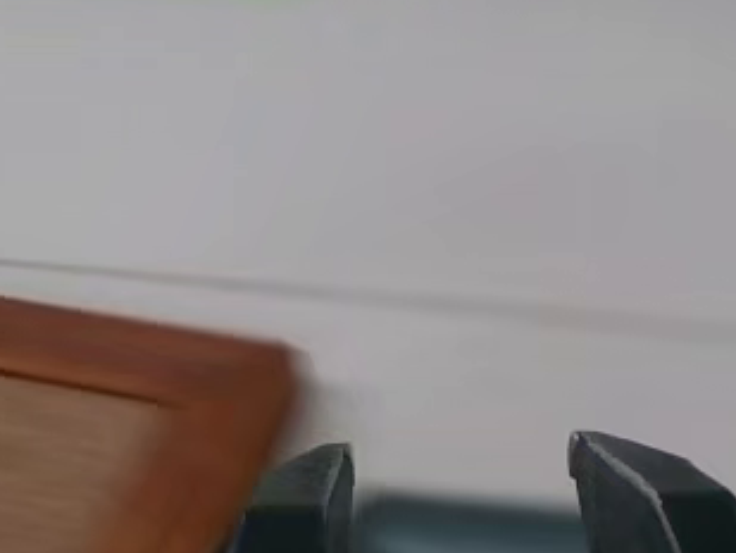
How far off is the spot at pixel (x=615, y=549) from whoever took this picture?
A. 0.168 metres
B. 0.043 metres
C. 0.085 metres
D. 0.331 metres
C
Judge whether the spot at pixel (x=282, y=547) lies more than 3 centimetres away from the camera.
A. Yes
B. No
A
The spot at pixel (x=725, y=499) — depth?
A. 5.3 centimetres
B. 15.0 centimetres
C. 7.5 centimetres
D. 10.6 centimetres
C
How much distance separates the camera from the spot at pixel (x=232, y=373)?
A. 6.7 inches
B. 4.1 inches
A
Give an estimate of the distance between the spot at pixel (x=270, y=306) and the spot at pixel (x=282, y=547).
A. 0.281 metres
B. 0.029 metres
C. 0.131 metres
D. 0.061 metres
C
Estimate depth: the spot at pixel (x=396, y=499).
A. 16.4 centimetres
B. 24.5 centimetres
A
